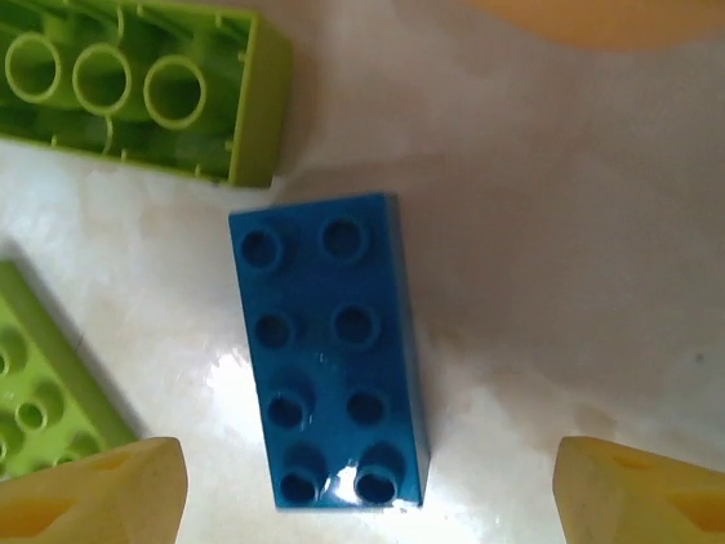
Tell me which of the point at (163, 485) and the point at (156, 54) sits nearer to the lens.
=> point at (163, 485)
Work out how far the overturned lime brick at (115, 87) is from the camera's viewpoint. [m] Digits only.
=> 0.105
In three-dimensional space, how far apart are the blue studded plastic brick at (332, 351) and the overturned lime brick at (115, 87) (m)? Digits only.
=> 0.071
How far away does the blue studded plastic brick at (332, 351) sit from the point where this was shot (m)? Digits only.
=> 0.098
